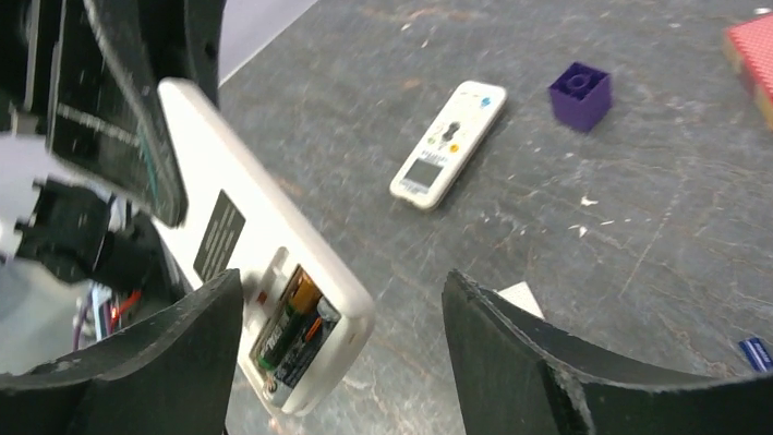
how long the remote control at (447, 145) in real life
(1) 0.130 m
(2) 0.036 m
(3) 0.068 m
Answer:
1
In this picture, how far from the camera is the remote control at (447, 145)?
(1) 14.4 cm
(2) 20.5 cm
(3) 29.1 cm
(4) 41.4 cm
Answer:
4
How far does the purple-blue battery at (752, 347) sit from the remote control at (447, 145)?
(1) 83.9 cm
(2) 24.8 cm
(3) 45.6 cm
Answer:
2
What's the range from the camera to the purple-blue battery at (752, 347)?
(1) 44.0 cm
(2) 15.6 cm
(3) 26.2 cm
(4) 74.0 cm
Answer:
3
